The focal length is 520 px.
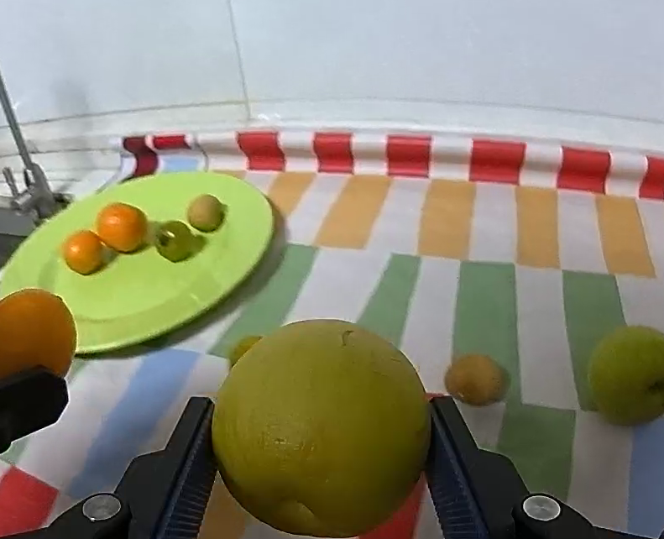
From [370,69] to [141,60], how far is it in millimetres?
230

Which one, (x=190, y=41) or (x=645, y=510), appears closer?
(x=645, y=510)

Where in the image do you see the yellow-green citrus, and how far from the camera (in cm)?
(320, 428), 9.4 cm

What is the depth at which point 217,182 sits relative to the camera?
42.8 centimetres

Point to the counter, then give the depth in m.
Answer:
[563,279], 0.314 m

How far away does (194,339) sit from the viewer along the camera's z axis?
0.997ft

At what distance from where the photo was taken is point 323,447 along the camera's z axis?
9.3cm

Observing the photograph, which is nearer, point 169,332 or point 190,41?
point 169,332

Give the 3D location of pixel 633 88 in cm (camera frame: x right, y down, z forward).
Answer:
(24.5, -14.6, 35.1)

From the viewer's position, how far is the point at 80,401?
26.8 cm

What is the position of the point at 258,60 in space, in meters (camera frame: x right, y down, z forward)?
(-0.065, -0.186, 0.432)

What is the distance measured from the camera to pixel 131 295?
0.341 m

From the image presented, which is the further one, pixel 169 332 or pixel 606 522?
pixel 169 332

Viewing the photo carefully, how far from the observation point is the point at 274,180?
455 millimetres

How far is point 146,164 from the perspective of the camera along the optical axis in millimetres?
513

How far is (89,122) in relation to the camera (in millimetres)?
523

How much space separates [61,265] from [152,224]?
83 millimetres

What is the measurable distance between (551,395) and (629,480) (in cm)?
6.3

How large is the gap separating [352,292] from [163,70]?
0.306 metres
